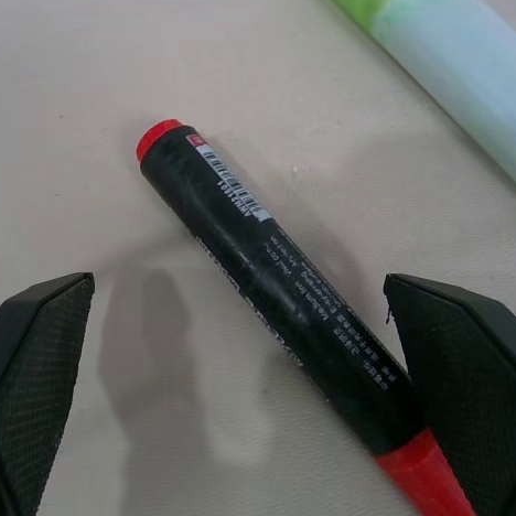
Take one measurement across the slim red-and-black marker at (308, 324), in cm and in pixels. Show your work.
Real size ≈ 1.7 cm
Opposite edges: (283, 345), (341, 298)
Size in pixels = √((341 − 283)² + (345 − 298)²) = 75 px
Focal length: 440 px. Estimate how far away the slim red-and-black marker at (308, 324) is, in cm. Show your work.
Depth = focal length × real size ÷ size in pixels = 440 × 1.7 ÷ 75 = 10.0 cm
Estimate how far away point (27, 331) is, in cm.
6.8
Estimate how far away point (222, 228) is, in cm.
10.5
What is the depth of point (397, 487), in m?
0.10
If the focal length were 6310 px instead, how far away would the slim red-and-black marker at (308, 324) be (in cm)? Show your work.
Depth = focal length × real size ÷ size in pixels = 6310 × 1.7 ÷ 75 = 143.0 cm
